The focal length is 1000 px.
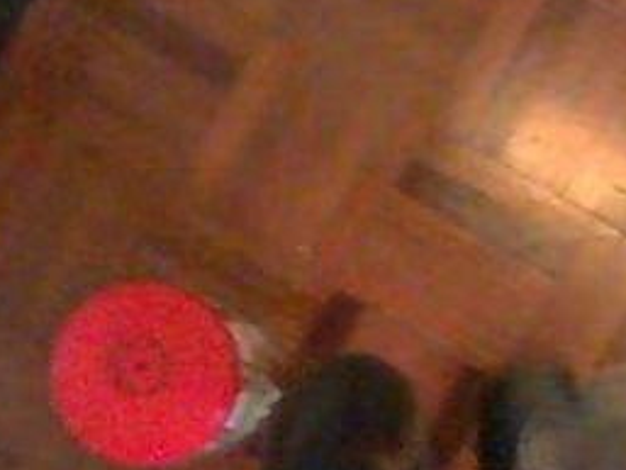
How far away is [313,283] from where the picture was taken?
2.185 ft

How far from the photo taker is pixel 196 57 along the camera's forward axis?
704 mm

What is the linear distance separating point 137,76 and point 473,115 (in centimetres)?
22.7

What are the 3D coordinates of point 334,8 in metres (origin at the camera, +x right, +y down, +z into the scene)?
(0.018, -0.150, 0.695)

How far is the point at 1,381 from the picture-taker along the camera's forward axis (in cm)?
68.9

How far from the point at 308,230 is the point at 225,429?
181mm

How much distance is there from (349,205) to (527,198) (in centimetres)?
11.9

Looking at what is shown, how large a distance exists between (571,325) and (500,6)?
0.726 ft

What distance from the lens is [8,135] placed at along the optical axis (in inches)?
28.14

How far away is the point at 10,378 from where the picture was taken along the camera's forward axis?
68.8 cm

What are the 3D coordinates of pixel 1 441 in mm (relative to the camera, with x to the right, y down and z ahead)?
(-204, 140, 682)

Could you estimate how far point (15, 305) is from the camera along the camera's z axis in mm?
695

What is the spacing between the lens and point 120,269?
2.255 feet

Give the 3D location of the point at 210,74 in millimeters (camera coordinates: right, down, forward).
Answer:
(-65, -105, 700)

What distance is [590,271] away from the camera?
63.8cm

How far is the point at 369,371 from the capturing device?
9.4cm
